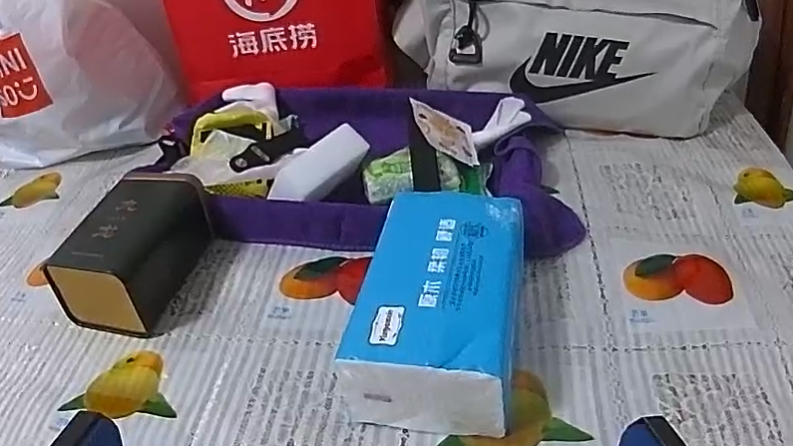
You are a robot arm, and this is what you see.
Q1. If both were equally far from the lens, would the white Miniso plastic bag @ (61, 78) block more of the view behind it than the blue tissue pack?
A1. yes

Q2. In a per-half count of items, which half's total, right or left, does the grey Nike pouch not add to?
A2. left

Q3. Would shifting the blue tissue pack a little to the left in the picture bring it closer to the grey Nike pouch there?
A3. no

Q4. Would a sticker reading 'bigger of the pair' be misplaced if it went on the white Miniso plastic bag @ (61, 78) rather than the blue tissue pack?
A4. no

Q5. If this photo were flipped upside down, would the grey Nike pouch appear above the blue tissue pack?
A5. no

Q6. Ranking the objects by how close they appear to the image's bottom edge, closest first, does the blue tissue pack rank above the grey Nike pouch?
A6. yes

